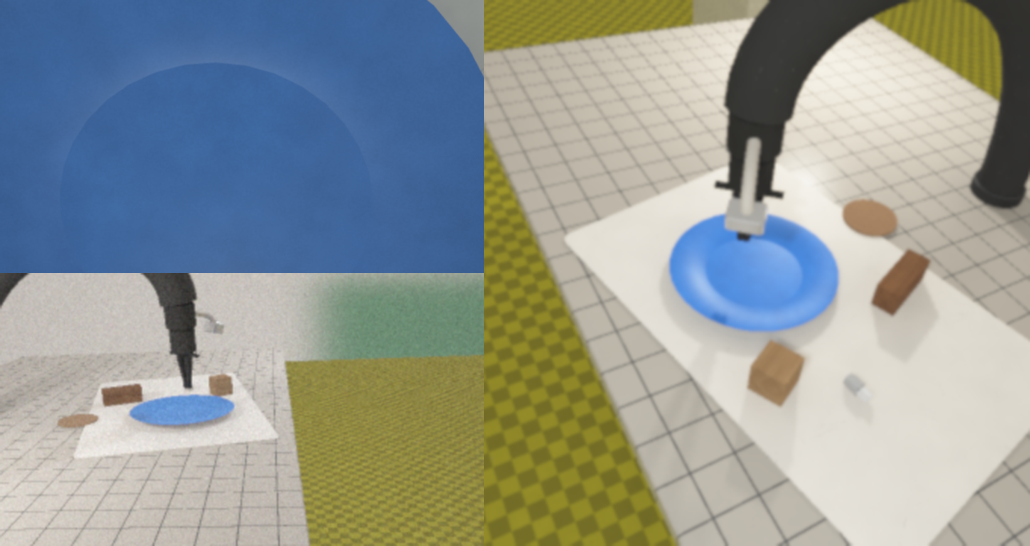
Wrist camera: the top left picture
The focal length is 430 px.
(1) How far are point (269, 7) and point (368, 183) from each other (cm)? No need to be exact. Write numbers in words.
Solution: Eight centimetres
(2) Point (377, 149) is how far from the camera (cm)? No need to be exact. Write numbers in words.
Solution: Seventeen centimetres
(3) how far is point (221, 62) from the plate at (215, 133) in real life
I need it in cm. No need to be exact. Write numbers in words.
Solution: Three centimetres
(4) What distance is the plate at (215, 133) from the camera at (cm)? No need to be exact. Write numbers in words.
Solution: Seventeen centimetres
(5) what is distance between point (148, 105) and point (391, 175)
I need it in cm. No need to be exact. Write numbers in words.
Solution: Ten centimetres
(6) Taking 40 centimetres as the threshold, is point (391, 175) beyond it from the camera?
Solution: No
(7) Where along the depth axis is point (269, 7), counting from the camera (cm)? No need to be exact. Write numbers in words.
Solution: Fifteen centimetres
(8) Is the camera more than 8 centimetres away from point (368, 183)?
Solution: Yes
